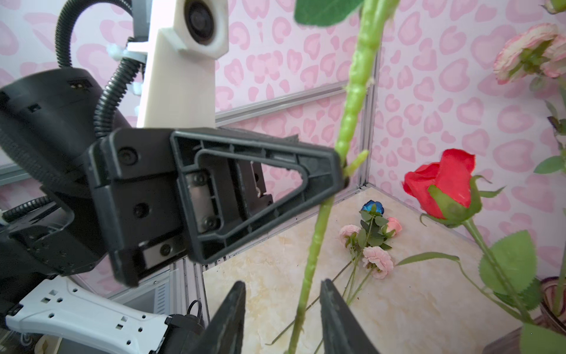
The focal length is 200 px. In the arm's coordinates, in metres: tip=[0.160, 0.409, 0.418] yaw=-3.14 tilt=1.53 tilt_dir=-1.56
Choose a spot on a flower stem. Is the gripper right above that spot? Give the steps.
Flower stem: at (504, 277)
Spot straight below the gripper: below the image
Offset right in the image: about 0.166 m
Offset up in the image: about 0.039 m
Image right, in the arm's axes = (cos(yaw), sin(yaw)) = (cos(-3.14), sin(-3.14)) = (-1.000, -0.002)
Image up, in the arm's axes = (-sin(yaw), cos(yaw)) = (0.002, -1.000)
Move = offset right * image right + offset up * image up = 0.166 * (-1.000, -0.002) + 0.039 * (0.002, -1.000) = (-0.166, -0.039) m
New position = tip + move = (0.160, 0.409) + (-0.166, -0.039) = (-0.006, 0.370) m
Distance to move = sqrt((-0.166)^2 + (-0.039)^2) = 0.171 m
Lined up (within 0.02 m)? 0.171 >= 0.02, so no
